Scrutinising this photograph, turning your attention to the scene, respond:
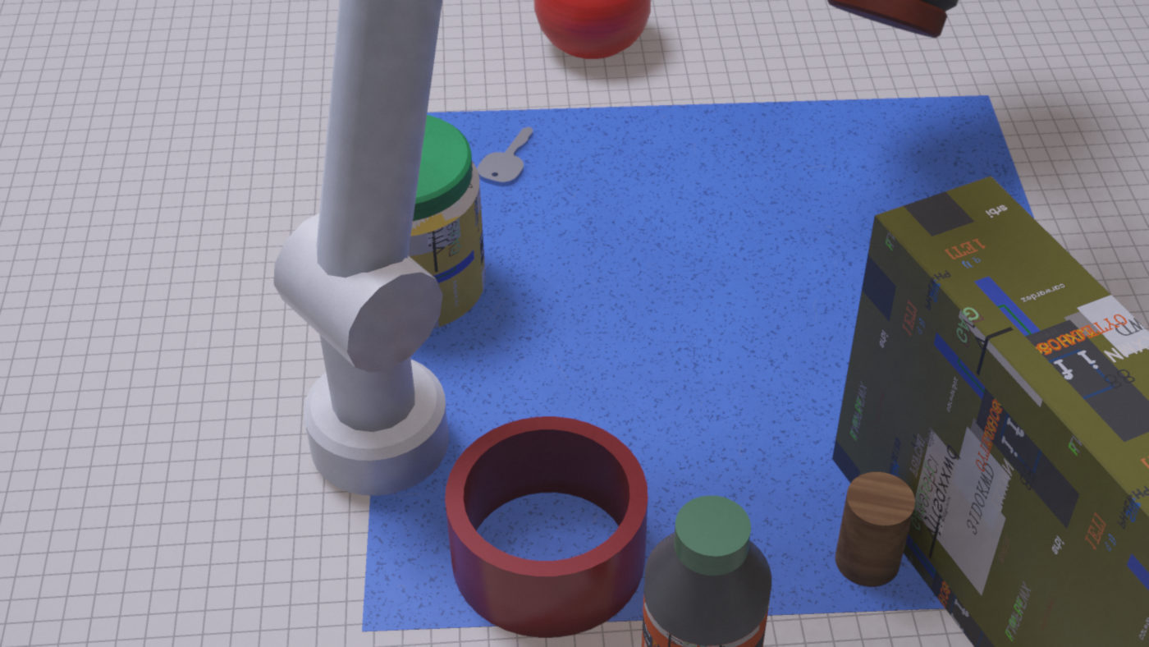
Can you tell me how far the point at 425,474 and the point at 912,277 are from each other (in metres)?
0.262

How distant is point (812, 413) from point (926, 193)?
19.3cm

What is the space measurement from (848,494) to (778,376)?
0.417ft

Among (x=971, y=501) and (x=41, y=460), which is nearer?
(x=971, y=501)

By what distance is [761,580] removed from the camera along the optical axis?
636 millimetres

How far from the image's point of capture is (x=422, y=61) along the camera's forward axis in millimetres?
637

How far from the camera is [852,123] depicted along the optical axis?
0.980m

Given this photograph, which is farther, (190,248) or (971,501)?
(190,248)

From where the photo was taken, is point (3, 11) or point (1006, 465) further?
point (3, 11)

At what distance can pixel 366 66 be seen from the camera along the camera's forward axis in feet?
2.068

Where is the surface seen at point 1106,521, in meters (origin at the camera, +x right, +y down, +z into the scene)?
(0.198, 0.074, 0.585)

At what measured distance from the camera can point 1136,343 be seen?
2.028 ft

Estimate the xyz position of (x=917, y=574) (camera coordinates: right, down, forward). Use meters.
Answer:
(0.162, 0.118, 0.741)

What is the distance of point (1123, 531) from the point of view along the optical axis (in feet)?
1.892

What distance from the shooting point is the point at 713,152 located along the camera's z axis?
0.961 metres

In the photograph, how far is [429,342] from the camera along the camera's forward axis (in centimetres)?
84.9

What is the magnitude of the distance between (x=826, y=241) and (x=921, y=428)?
230 millimetres
